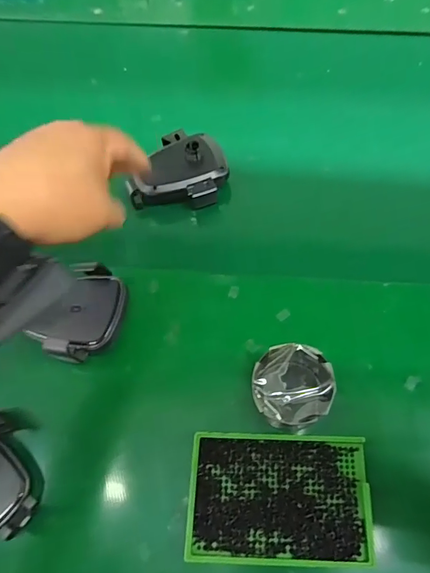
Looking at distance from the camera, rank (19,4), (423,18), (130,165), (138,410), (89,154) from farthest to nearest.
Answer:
(19,4)
(423,18)
(138,410)
(130,165)
(89,154)

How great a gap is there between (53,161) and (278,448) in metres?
0.263

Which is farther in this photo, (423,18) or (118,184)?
(423,18)

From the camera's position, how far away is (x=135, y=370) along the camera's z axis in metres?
0.397

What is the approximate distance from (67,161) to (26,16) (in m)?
0.523

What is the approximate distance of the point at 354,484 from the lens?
0.302 metres

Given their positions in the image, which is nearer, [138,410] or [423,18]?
[138,410]

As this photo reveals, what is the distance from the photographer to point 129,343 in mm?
407

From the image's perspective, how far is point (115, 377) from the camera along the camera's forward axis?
0.399 metres

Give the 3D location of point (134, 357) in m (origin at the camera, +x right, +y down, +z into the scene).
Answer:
(-0.078, 0.072, 0.401)

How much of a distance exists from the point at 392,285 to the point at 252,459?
0.713ft

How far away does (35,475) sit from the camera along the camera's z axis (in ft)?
1.134

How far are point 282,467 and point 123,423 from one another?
15.8 cm

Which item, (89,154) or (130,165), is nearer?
(89,154)

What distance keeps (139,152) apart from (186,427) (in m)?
0.246

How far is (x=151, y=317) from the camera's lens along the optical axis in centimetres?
41.0

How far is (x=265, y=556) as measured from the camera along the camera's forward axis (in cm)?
28.3

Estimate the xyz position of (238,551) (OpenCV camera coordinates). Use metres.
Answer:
(0.018, 0.199, 0.289)

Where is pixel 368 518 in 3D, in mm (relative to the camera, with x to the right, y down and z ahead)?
(115, 175, 284)

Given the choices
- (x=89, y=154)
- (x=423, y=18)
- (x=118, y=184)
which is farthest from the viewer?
(x=423, y=18)

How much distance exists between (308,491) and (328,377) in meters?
0.090

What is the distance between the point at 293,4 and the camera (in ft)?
1.988

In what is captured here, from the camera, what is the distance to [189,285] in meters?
0.413
